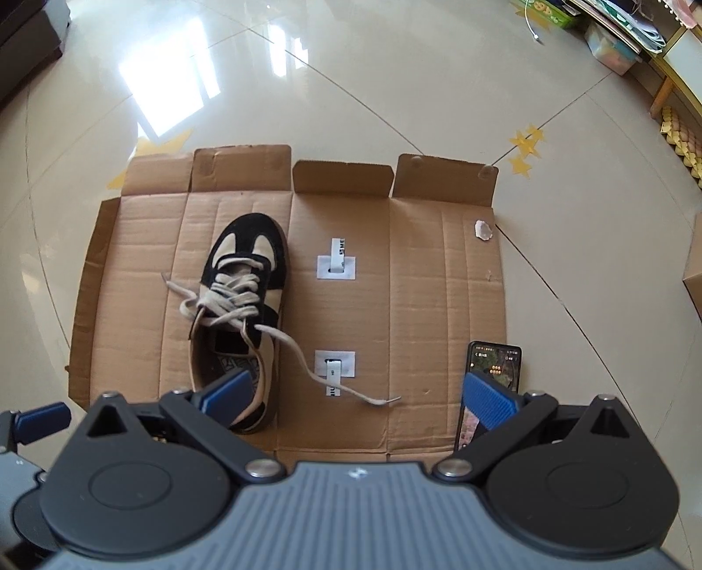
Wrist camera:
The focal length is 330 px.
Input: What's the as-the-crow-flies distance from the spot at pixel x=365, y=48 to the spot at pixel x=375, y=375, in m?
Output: I'd say 0.595 meters.
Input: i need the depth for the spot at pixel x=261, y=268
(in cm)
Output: Its depth is about 31.9 centimeters.
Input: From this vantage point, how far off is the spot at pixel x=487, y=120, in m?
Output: 0.491 meters from the camera.
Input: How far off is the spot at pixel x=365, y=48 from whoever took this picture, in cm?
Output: Looks like 51.4 centimeters.
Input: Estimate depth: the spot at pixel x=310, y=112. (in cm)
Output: 45.6 centimeters, roughly.
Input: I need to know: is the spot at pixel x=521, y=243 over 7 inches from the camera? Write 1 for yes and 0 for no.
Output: 1
